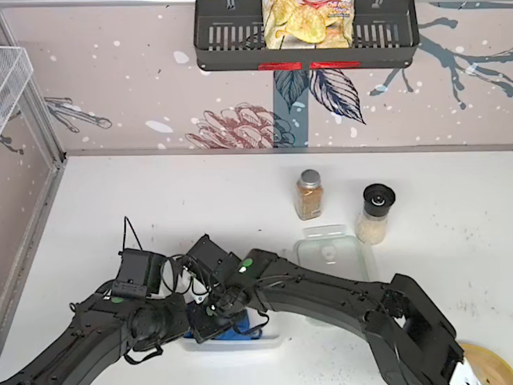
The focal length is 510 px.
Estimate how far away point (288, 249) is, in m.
1.04
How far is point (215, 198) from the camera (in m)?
1.13
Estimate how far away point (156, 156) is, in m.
1.25
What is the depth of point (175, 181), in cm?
120.1
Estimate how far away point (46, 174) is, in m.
1.25
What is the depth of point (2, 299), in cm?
103.6
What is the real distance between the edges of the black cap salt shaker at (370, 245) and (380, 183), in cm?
13.6
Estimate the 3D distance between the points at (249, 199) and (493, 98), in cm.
62.3
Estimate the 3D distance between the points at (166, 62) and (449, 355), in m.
0.81
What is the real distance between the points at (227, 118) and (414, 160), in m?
0.47
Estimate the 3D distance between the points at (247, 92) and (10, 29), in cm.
50.3
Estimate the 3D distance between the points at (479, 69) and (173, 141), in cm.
73.8
